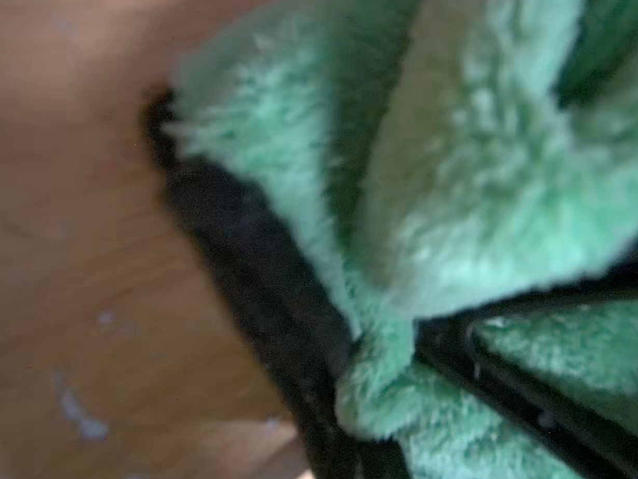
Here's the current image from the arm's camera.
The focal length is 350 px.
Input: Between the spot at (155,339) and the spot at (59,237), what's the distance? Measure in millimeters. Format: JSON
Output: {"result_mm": 23}
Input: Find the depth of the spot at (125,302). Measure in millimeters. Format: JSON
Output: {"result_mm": 67}
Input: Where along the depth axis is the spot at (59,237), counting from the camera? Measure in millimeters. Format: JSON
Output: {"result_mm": 61}
